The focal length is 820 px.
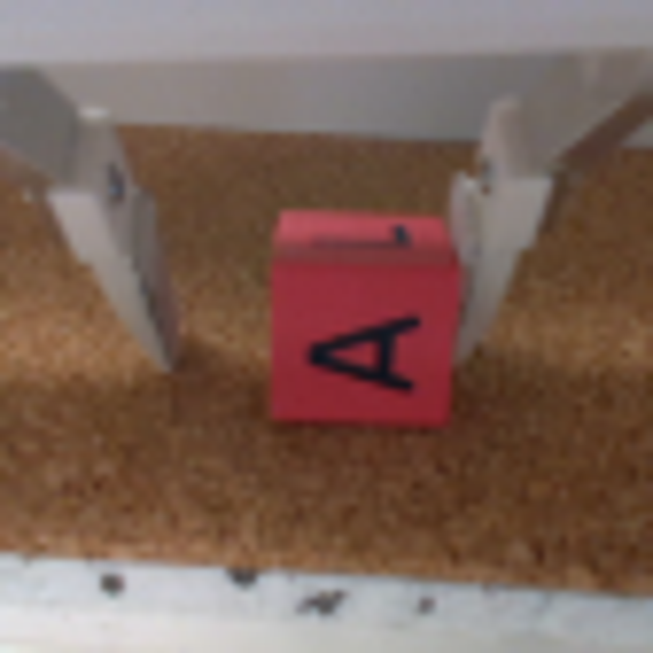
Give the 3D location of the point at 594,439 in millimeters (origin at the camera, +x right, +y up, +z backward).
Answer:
(50, -21, -157)

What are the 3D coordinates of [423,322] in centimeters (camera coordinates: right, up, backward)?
(1.6, 0.1, -14.9)

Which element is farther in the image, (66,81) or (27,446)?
(66,81)

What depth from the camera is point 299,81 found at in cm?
38.4

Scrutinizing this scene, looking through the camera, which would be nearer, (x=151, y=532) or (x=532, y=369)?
(x=151, y=532)

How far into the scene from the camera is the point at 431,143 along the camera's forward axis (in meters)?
0.381

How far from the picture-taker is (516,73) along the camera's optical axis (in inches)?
14.90

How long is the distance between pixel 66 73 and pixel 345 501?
31.1 cm

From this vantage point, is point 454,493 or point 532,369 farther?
point 532,369

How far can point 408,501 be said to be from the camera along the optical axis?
13.9cm

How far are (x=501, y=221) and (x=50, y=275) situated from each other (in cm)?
13.3

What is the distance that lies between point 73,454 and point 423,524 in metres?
0.064

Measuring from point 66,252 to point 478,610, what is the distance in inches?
6.41

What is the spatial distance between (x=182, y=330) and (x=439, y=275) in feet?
0.243

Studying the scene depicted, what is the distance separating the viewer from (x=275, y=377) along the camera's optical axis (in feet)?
0.501

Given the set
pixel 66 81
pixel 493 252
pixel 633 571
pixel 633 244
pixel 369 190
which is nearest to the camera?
pixel 633 571

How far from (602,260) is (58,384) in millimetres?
161

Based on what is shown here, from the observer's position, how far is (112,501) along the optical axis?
0.450 feet

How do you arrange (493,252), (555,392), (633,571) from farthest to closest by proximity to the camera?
1. (555,392)
2. (493,252)
3. (633,571)

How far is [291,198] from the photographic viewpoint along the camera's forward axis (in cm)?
29.9

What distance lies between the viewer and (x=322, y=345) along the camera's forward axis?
5.91 inches

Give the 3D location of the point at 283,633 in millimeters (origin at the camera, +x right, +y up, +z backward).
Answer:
(-8, -48, -130)

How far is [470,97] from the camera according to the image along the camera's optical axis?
38.4 centimetres
